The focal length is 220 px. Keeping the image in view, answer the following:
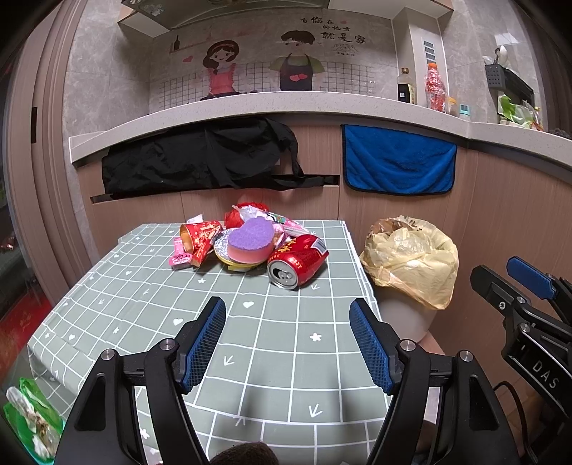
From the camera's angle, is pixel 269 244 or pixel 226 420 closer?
pixel 226 420

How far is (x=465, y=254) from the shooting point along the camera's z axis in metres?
0.515

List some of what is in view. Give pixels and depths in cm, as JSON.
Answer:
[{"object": "tabletop", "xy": [279, 343], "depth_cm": 24.5}, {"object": "bin", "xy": [411, 264], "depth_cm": 38.5}, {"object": "heart-shaped purple sponge", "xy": [250, 243], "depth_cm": 33.7}, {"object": "red can", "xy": [298, 259], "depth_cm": 32.1}, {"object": "pink packet", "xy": [178, 255], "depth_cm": 40.4}]

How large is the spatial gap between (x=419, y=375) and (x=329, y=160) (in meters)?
0.529

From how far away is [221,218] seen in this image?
599mm

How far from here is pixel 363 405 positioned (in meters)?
0.165

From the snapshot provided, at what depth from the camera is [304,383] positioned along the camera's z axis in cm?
19.6

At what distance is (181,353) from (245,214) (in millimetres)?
390

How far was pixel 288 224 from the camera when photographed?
454mm

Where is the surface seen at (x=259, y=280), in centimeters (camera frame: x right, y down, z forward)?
(-4.6, 6.5, 35.7)

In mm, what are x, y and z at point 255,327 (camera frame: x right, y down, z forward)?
(-41, 111, 267)

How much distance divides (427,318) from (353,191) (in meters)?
0.376

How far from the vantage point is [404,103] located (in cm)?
41.2

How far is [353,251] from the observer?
44.4 centimetres

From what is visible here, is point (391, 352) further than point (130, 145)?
No

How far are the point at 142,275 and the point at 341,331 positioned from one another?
1.221ft

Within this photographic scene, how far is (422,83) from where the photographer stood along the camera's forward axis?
65.2 centimetres

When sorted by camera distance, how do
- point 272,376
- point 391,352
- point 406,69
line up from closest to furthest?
point 391,352 → point 272,376 → point 406,69
